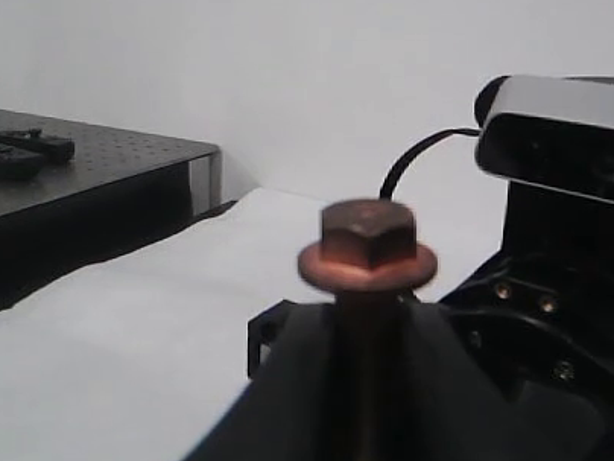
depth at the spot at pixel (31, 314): 60 cm
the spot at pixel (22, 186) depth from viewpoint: 72 cm
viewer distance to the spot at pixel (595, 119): 18 cm
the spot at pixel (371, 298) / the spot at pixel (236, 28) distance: 80 cm
